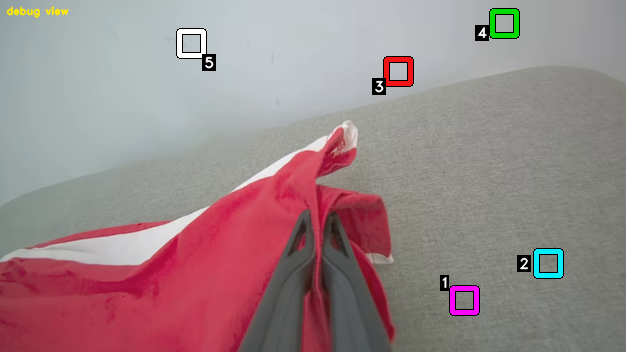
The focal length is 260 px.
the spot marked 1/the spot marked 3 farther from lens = the spot marked 3
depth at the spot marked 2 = 14.4 cm
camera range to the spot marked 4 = 42.4 cm
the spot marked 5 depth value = 47.8 cm
